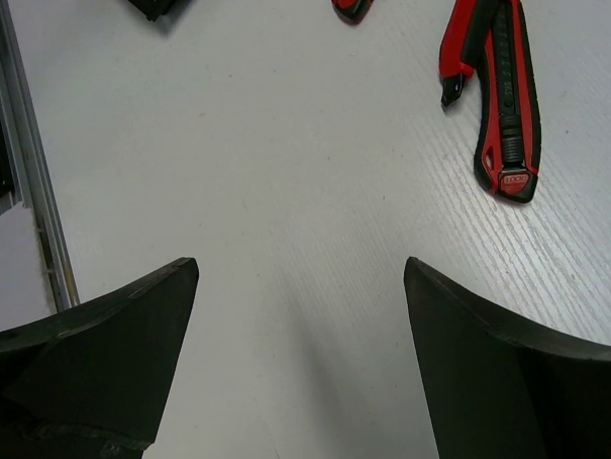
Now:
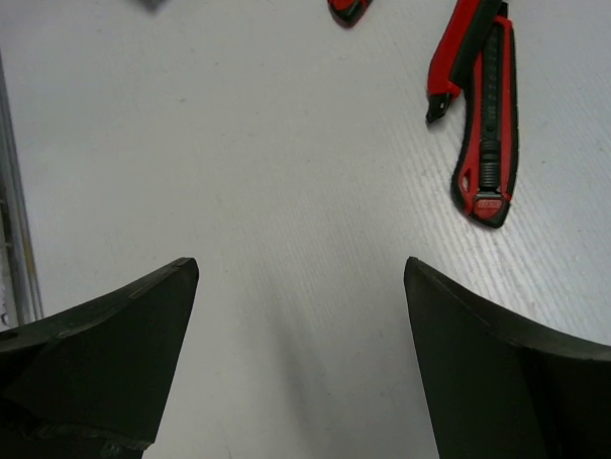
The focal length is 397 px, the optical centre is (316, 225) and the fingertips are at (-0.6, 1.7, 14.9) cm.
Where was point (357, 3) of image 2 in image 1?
[361, 0]
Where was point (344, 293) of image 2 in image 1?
[377, 285]
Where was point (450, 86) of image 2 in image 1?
[463, 67]
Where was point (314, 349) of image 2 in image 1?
[351, 344]
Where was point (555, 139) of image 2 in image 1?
[577, 107]
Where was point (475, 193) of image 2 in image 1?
[500, 170]
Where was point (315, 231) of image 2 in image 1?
[342, 226]
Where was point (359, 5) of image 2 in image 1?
[363, 1]
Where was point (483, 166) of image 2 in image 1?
[505, 142]
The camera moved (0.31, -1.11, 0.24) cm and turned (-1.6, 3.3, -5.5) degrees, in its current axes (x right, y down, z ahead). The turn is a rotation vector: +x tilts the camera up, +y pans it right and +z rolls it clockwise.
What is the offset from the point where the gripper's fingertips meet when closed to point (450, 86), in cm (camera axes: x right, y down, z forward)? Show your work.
Match in image 1: (463, 67)
Lens distortion: small
Corrected for the turn = (463, 67) rotated by (1.6, -3.3, 5.5) degrees = (454, 71)
Disparity in y = 71 - 86 = -15 px
Pixels from centre = 71 - 225 = -154 px
Depth = (focal length * move down - pixels from centre * move ahead) / disparity = (397 * (-1.11) - (-154) * 0.24) / (-15) = (-440.67 - (-36.96)) / (-15) = -403.71 / (-15) = 26.9 cm
Right of the camera = (x - centre x) * depth / focal length = (450 - 316) * 26.9 / 397 = 9.1 cm
Down from the camera = (y - centre y) * depth / focal length = (86 - 225) * 26.9 / 397 = -9.4 cm
From the fingertips = (right, down, depth) - fingertips = (9.1, -9.4, 26.9) - (-0.6, 1.7, 14.9) = (9.7, -11.1, 12.0) cm
Is that point where the fingertips would close? no
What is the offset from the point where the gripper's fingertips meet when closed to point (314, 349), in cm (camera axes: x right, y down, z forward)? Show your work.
Match in image 1: (351, 344)
Lens distortion: small
Corrected for the turn = (351, 344) rotated by (1.6, -3.3, 5.5) degrees = (317, 333)
Disparity in y = 333 - 349 = -16 px
Pixels from centre = 333 - 225 = 108 px
Depth = (focal length * move down - pixels from centre * move ahead) / disparity = (397 * (-1.11) - 108 * 0.24) / (-16) = (-440.67 - 25.92) / (-16) = -466.59 / (-16) = 29.2 cm
Right of the camera = (x - centre x) * depth / focal length = (314 - 316) * 29.2 / 397 = -0.1 cm
Down from the camera = (y - centre y) * depth / focal length = (349 - 225) * 29.2 / 397 = 9.1 cm
From the fingertips = (right, down, depth) - fingertips = (-0.1, 9.1, 29.2) - (-0.6, 1.7, 14.9) = (0.5, 7.4, 14.3) cm
Is that point where the fingertips would close? no
